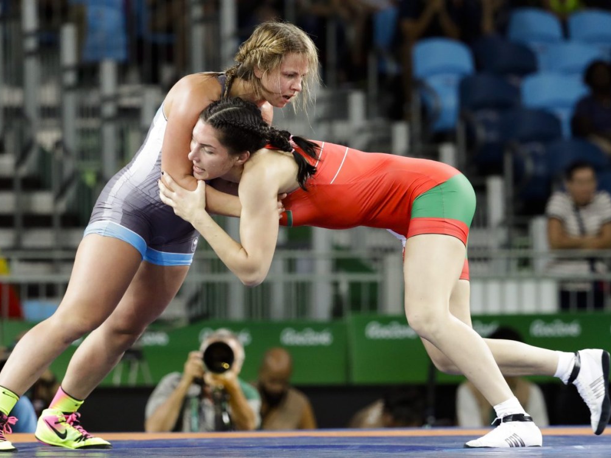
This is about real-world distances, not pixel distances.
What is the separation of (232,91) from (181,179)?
1.25 ft

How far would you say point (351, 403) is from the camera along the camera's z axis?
12994 millimetres

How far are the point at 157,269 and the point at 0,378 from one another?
70cm

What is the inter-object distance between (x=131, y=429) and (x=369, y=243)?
407cm

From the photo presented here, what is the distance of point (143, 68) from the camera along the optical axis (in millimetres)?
18242

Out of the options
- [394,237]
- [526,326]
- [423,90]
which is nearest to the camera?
[526,326]

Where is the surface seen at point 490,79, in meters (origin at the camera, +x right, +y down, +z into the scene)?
(1.61, -1.30, 19.32)

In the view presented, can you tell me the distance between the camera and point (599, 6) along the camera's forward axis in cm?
2354

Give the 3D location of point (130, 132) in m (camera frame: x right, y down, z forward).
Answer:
(-1.27, -0.70, 16.07)

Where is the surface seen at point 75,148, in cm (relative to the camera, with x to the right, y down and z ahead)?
(-167, -58, 1611)

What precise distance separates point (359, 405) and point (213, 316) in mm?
1455

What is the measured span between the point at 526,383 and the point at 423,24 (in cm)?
846

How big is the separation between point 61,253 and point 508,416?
656 cm

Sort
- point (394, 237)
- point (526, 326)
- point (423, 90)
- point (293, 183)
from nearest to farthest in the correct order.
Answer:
1. point (293, 183)
2. point (526, 326)
3. point (394, 237)
4. point (423, 90)

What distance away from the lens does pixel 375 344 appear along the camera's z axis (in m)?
13.1

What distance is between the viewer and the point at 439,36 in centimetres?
2043

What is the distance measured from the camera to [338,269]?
1506 centimetres

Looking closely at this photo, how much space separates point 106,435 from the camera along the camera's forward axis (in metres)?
9.30

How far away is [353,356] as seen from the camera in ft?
42.9

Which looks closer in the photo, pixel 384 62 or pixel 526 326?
pixel 526 326

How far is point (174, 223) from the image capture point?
7.65 metres

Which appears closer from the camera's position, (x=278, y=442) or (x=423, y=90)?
(x=278, y=442)
